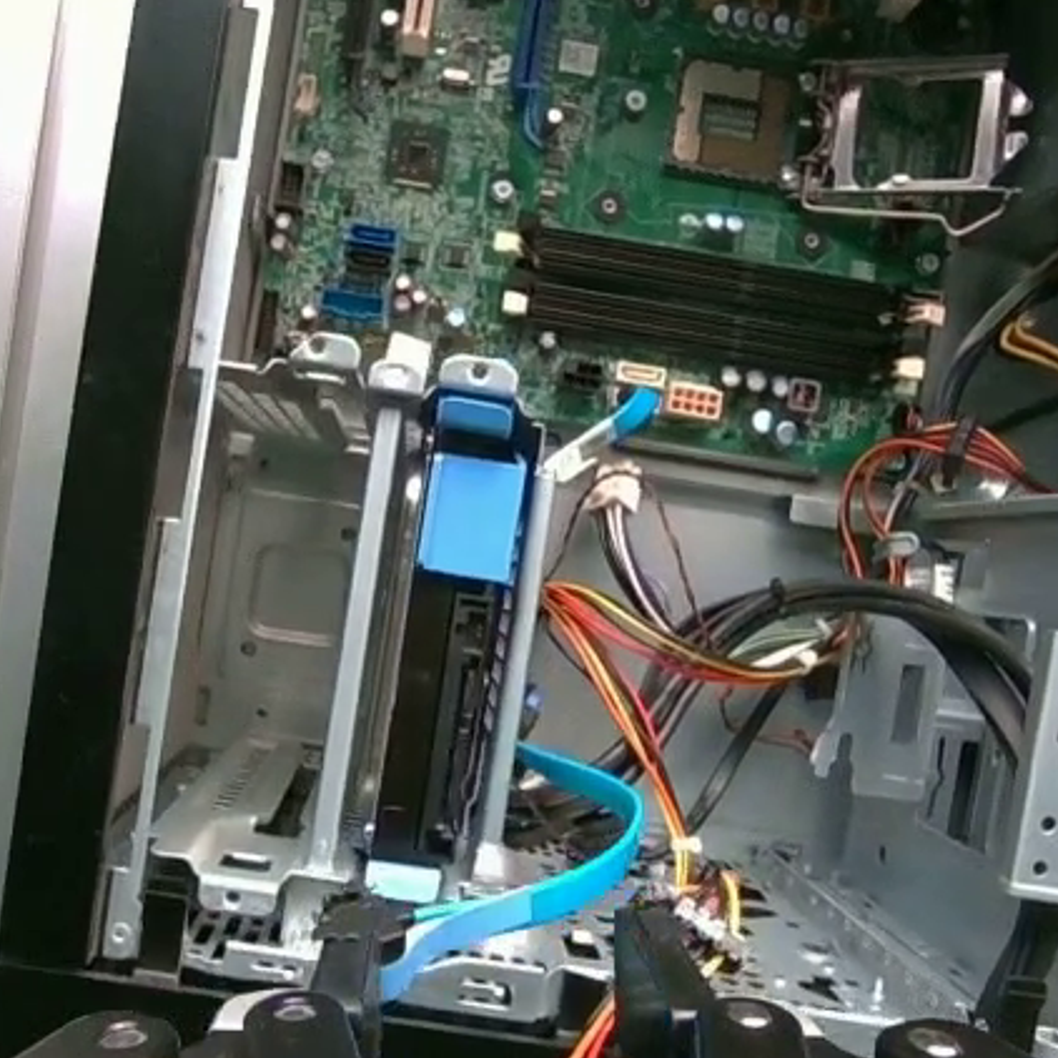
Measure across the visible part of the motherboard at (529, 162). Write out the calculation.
Physical span: about 24.4 cm
Edges: (289, 123), (945, 230)
Span in the image = sqrt((945 - 289)^2 + (230 - 123)^2) = 665 px
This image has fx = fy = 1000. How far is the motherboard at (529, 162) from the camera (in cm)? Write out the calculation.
Depth = focal length * physical span / span in the image = 1000 * 24.4 / 665 = 36.7 cm
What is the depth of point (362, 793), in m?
0.233
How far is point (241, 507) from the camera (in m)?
0.378
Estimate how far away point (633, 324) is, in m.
0.357
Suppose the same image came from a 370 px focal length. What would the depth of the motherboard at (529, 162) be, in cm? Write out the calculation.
Depth = focal length * physical span / span in the image = 370 * 24.4 / 665 = 13.6 cm
